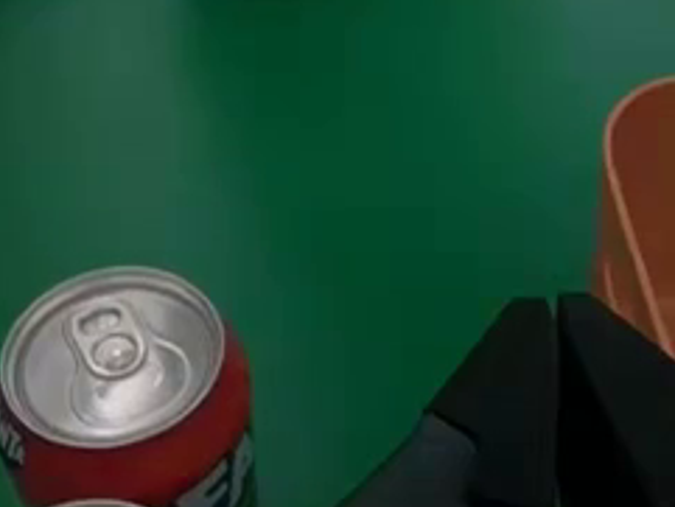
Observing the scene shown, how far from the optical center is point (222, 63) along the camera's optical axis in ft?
1.681

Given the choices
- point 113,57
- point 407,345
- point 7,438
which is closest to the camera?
point 7,438

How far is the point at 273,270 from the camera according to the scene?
417 mm

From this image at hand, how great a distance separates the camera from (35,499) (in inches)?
9.35

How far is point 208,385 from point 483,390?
0.167 m

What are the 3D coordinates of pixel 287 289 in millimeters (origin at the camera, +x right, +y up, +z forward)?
(-21, -15, 410)

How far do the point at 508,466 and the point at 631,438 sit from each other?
0.011m

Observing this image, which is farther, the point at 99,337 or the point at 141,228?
the point at 141,228

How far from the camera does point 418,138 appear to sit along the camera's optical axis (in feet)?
1.562

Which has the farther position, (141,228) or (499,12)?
(499,12)

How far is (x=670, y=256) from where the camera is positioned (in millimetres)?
381

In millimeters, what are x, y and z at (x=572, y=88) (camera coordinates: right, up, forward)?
(137, 96, 511)

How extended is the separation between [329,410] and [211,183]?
13.7cm

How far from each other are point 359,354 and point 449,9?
0.866 ft

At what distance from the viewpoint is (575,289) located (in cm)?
41.4

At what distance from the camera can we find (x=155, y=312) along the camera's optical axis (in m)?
0.252

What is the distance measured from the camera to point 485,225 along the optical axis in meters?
0.437

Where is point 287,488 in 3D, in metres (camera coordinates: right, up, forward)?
(-0.017, -0.087, 0.349)

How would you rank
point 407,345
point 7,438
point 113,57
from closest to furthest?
point 7,438, point 407,345, point 113,57

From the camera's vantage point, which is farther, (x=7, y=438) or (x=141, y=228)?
(x=141, y=228)

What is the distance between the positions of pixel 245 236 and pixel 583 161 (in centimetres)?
18.2

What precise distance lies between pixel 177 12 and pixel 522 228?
24.7 cm

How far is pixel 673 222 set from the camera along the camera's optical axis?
36.7 cm
